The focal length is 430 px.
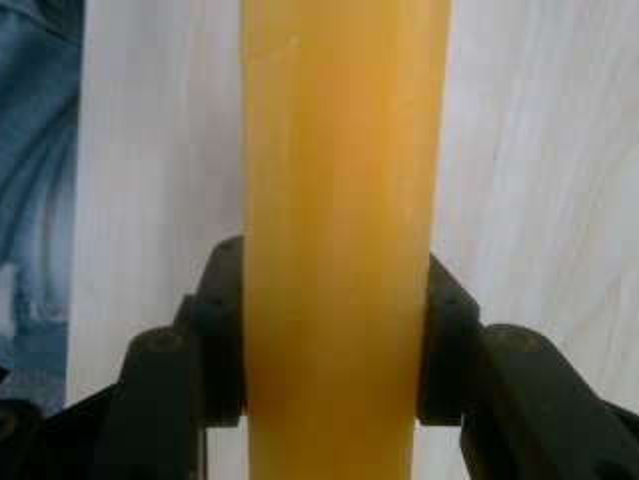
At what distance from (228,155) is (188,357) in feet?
0.470

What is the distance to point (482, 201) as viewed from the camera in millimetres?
210

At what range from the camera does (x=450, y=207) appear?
0.210 m

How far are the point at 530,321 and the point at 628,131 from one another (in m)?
0.097

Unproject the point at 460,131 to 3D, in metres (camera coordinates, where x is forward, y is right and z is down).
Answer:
(0.201, 0.062, -0.049)

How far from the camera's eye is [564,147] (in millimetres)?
207

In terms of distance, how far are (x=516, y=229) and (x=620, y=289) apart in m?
0.063

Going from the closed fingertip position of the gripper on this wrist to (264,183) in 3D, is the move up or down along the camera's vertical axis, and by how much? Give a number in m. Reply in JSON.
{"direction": "up", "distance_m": 0.018}

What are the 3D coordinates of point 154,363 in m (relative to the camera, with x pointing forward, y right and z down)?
(0.064, -0.025, 0.019)

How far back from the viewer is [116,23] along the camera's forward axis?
0.177 m

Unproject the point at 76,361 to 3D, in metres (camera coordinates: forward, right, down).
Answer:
(0.216, -0.128, 0.064)

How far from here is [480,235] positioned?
215 millimetres

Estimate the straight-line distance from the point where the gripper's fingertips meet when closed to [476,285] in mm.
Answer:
135

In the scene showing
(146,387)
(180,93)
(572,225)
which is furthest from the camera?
(572,225)

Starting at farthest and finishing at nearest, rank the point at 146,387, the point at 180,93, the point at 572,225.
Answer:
1. the point at 572,225
2. the point at 180,93
3. the point at 146,387

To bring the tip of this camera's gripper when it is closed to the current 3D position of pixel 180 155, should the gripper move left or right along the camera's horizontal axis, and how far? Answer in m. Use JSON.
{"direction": "left", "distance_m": 0.061}

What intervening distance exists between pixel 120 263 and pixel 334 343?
164 millimetres

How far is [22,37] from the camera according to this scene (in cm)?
17.9

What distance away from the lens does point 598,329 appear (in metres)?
0.233

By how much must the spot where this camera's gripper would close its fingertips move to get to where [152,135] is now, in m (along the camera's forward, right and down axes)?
(0.077, -0.073, -0.056)

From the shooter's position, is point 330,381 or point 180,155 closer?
point 330,381

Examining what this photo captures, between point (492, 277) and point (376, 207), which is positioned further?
point (492, 277)

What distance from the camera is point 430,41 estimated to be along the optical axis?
0.067 meters

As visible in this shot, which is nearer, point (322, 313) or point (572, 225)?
point (322, 313)

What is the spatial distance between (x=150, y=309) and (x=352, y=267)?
169 mm

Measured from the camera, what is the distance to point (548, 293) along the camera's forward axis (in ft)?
0.740

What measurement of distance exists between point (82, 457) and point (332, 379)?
4.0 centimetres
